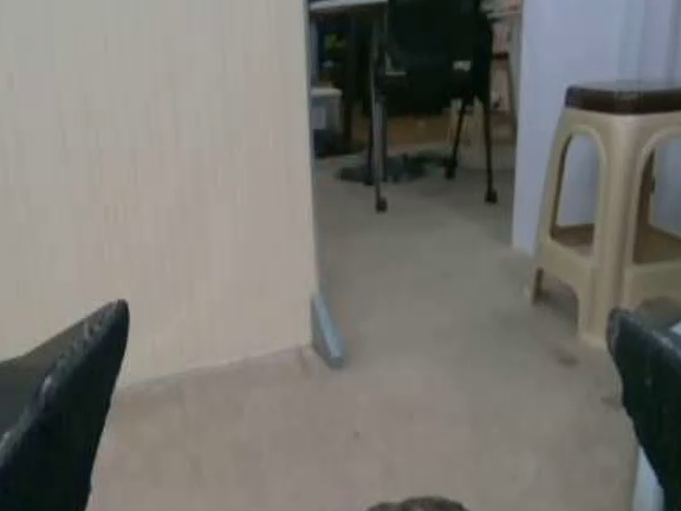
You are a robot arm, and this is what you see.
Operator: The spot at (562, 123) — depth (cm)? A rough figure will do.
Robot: About 155 centimetres
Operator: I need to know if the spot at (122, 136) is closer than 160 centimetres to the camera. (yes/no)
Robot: Yes
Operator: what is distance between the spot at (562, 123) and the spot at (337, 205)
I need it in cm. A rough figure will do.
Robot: About 131 centimetres
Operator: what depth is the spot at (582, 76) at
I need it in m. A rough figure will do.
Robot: About 1.77 metres
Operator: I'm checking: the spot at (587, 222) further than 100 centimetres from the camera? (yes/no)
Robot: Yes
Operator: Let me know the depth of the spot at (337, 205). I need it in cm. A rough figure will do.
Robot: About 272 centimetres
